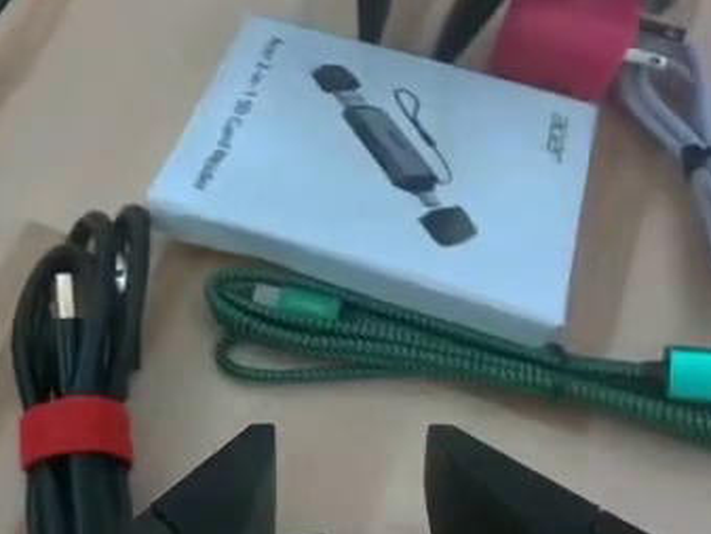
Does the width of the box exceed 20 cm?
No
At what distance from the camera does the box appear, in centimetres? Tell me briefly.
In camera coordinates, the box has a depth of 19.8 cm.
